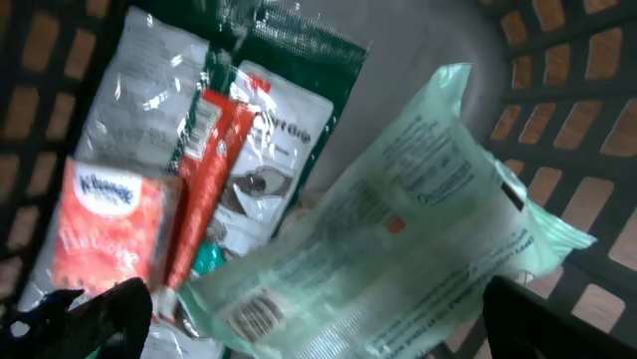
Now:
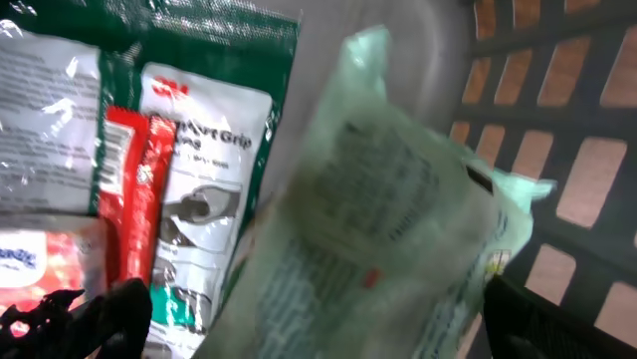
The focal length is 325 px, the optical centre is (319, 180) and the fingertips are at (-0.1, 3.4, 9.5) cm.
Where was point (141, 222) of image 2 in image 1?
[210, 186]
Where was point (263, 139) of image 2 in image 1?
[319, 138]
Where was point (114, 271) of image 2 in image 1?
[179, 222]
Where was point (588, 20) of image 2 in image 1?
[603, 88]
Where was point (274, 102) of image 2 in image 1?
[334, 110]
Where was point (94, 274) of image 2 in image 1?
[167, 220]
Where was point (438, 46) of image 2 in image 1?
[478, 90]
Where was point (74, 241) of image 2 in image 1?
[162, 189]
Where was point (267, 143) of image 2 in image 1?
[322, 142]
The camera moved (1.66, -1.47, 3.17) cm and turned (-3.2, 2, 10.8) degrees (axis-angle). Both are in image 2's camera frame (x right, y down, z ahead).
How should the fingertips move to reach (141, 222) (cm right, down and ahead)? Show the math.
Match in image 1: (210, 186)
Lens distortion: small
With the camera's turn undone = (210, 186) rotated by (3.2, -2, -10.8) degrees = (199, 190)
Parallax in x = 199 - 141 = 58 px
Pixels from centre = 199 - 319 = -120 px
Depth = (focal length × move right - pixels from centre × move ahead) / parallax = (325 × 1.66 - (-120) × 3.17) / 58 = (539.5 - (-380.4)) / 58 = 919.9 / 58 = 15.9 cm
Right of the camera = (x - centre x) × depth / focal length = (141 - 319) × 15.9 / 325 = -8.7 cm
Down from the camera = (y - centre y) × depth / focal length = (222 - 180) × 15.9 / 325 = 2.1 cm
Offset = (right, down, depth) - fingertips = (-8.7, 2.1, 15.9) - (-0.1, 3.4, 9.5) = (-8.6, -1.3, 6.4) cm
Would closing now pinch that exact spot? no
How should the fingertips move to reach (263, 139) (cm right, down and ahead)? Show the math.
Match in image 1: (319, 138)
Lens distortion: small
With the camera's turn undone = (319, 138) rotated by (3.2, -2, -10.8) degrees = (298, 121)
Parallax in x = 298 - 263 = 35 px
Pixels from centre = 298 - 319 = -21 px
Depth = (focal length × move right - pixels from centre × move ahead) / parallax = (325 × 1.66 - (-21) × 3.17) / 35 = (539.5 - (-66.57)) / 35 = 606.07 / 35 = 17.3 cm
Right of the camera = (x - centre x) × depth / focal length = (263 - 319) × 17.3 / 325 = -3.0 cm
Down from the camera = (y - centre y) × depth / focal length = (139 - 180) × 17.3 / 325 = -2.2 cm
Offset = (right, down, depth) - fingertips = (-3.0, -2.2, 17.3) - (-0.1, 3.4, 9.5) = (-2.9, -5.6, 7.8) cm
Would closing now pinch that exact spot? no
